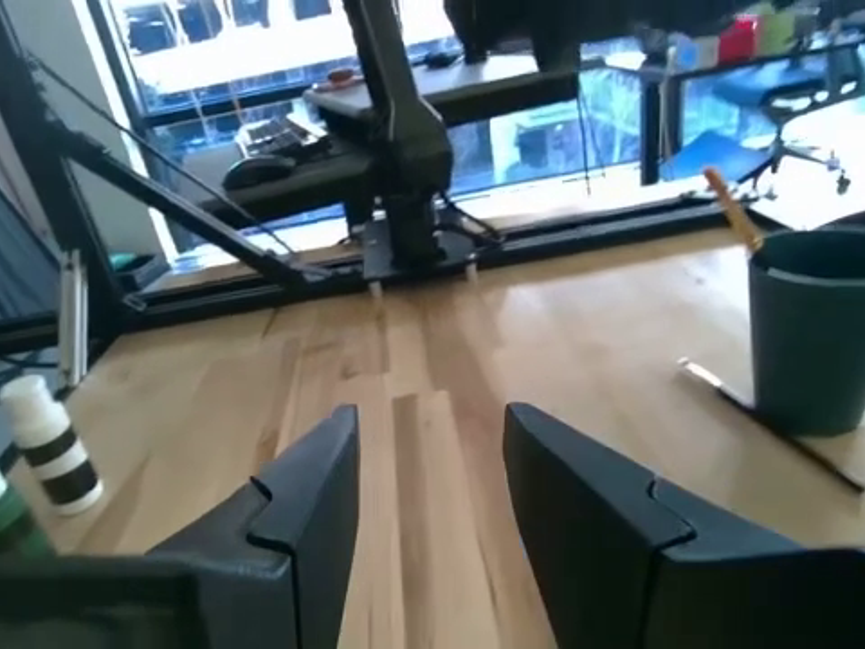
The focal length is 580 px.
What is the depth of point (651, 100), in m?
2.286
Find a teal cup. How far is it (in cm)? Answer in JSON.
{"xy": [829, 303], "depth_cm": 30.2}
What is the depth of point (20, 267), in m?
2.950
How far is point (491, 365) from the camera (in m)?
0.482
